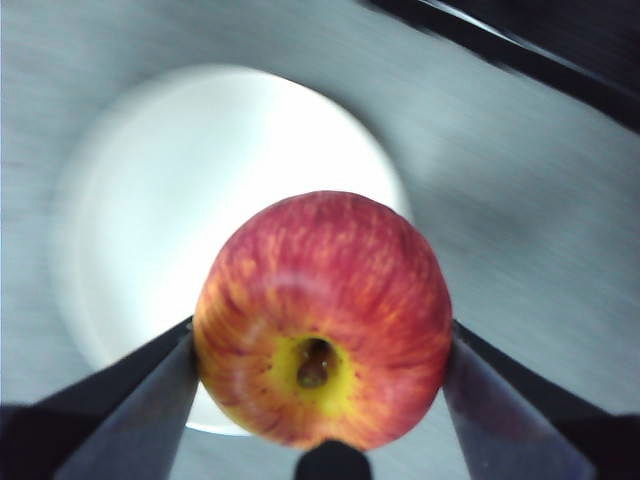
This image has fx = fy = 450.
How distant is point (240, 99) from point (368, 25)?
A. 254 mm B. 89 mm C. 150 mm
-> B.
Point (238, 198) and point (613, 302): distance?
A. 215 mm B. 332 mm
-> A.
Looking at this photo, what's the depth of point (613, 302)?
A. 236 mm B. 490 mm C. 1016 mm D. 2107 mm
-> A.
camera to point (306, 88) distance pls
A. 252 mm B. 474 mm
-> A.
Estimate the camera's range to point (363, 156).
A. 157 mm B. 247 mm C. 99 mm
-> B.
